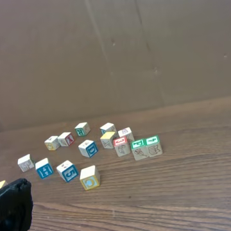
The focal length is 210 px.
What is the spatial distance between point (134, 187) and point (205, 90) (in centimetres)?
35.9

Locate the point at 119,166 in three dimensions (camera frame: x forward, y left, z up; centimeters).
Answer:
(44.3, -1.0, -10.8)

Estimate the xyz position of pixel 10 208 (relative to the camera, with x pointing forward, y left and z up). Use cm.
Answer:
(7.9, 3.7, -3.4)

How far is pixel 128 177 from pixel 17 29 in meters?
0.631

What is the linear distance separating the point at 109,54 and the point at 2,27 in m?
0.403

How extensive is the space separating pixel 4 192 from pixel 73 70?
67.0 centimetres

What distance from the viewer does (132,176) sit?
1.307 feet

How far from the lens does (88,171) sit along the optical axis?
416 mm

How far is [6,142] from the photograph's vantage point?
84.6 cm

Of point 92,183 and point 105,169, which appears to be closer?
point 92,183

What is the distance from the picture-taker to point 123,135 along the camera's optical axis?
19.49 inches

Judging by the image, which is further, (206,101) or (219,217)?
(206,101)

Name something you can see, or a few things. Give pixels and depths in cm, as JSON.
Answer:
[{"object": "green cubes", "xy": [147, 146], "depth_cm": 42.3}]

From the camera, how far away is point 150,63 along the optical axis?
1.959ft

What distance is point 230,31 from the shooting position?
1.570 feet

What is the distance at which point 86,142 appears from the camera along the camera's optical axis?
20.83 inches

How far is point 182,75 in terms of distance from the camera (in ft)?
1.887

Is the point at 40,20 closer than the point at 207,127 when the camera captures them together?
No
